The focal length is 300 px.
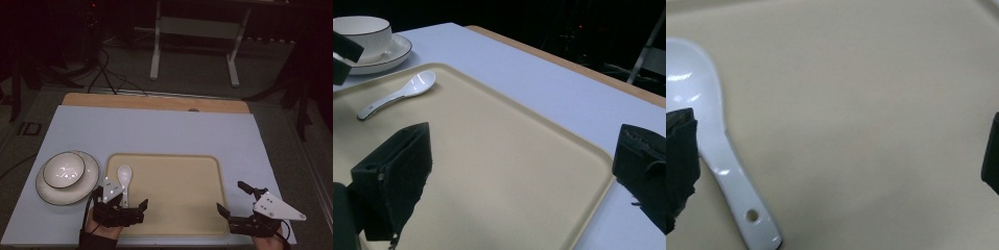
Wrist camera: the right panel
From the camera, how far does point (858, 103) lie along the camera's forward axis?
0.712 feet

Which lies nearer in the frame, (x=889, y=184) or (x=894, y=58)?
(x=889, y=184)

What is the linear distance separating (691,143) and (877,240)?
123mm

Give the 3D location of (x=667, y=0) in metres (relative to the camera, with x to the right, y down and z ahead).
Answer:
(-0.122, -0.092, 0.210)

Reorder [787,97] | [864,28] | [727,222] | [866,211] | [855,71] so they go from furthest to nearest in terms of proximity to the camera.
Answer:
[864,28] → [855,71] → [787,97] → [866,211] → [727,222]

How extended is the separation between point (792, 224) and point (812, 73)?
0.357ft

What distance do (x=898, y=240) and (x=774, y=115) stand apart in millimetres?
105

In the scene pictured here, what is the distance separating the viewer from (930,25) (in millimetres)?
288

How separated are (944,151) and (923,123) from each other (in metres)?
0.024

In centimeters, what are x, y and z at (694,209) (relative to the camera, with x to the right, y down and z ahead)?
(-7.2, 4.4, 15.3)

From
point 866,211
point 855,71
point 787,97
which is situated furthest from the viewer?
point 855,71

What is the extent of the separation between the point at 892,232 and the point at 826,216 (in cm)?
3.8

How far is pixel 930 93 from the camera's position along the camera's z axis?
0.241m

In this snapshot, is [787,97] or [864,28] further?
[864,28]

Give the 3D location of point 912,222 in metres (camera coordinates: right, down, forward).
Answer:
(0.046, 0.057, 0.180)

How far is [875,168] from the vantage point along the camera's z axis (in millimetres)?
192

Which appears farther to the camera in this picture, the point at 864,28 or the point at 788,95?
the point at 864,28

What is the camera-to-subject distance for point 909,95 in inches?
9.19

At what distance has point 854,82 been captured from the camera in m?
0.227

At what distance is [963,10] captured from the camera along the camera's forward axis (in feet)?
1.037

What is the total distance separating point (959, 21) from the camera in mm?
303

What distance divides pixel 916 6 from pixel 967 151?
160 mm

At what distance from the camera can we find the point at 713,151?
6.43 inches
